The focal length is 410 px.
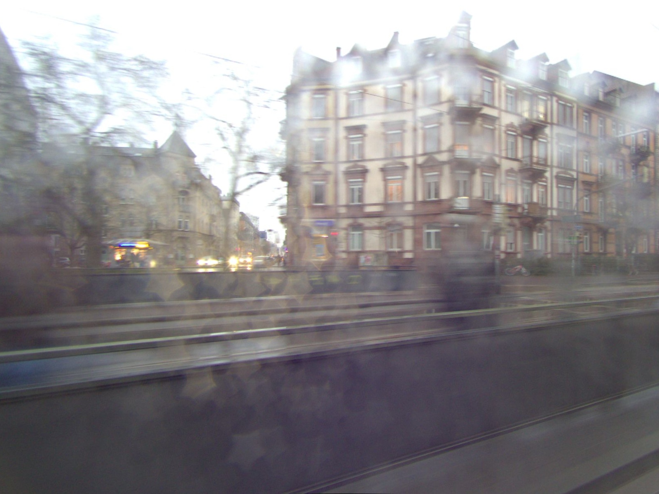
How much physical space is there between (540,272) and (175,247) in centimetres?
5373

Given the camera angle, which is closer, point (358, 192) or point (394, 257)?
point (394, 257)

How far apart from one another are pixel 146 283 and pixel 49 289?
9.55m

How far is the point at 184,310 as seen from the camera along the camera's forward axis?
31.1 ft

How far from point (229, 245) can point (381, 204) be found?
15535 millimetres

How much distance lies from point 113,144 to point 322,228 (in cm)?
1841

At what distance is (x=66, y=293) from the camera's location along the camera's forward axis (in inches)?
77.3

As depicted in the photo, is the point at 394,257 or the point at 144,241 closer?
the point at 394,257

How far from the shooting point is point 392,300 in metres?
12.0

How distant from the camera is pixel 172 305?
10057 mm

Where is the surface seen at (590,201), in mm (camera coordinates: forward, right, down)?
(38046, 25247, -4283)

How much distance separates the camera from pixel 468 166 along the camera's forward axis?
30.3 metres

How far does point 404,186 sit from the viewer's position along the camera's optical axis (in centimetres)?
3244

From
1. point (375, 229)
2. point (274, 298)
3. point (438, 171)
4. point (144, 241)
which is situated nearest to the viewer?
point (274, 298)

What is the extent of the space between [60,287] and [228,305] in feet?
28.4

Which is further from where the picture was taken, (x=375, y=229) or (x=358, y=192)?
(x=358, y=192)

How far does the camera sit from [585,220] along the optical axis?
37.8m

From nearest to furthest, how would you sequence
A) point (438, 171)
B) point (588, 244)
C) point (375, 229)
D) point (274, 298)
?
point (274, 298) → point (438, 171) → point (375, 229) → point (588, 244)

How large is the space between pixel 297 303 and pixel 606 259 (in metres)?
30.7

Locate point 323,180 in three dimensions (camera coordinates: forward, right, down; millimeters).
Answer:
(34820, -458, -5470)

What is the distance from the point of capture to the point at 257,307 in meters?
10.1

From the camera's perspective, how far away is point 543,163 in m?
34.7

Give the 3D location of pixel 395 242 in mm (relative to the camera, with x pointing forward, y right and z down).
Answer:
(33145, 5446, -342)
